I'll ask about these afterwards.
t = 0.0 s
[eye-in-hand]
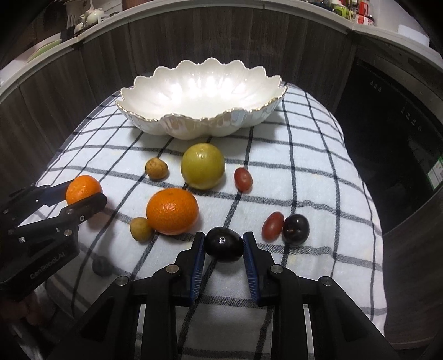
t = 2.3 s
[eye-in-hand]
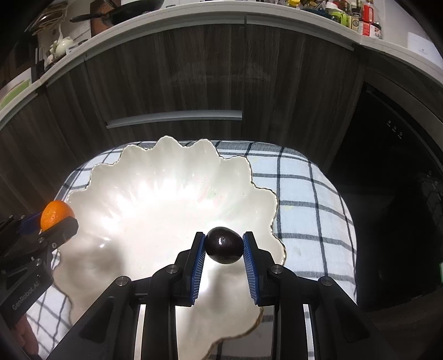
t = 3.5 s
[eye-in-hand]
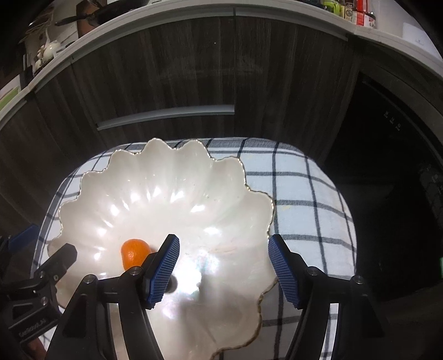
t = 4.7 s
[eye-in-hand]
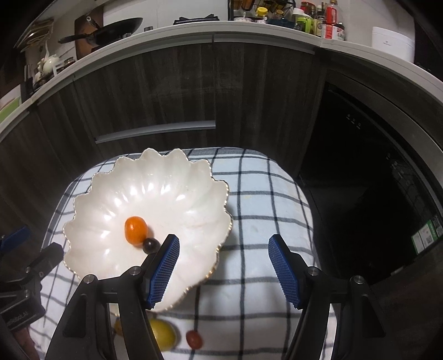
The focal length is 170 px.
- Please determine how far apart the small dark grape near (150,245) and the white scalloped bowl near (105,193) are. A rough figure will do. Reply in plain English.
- Straight-line distance, the small dark grape near (150,245) to the white scalloped bowl near (105,193): 6 in.
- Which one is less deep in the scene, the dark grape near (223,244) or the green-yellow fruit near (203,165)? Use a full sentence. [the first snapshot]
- Depth-wise, of the dark grape near (223,244) and the green-yellow fruit near (203,165), the nearer is the dark grape.
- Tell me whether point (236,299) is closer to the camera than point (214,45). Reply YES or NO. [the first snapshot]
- YES.
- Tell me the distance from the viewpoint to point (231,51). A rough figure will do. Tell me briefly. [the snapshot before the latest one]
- The distance between the lens and point (231,51) is 14 in.
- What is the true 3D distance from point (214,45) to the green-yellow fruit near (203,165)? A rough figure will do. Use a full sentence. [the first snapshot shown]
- The segment joining point (214,45) and the green-yellow fruit near (203,165) has a length of 27 in.
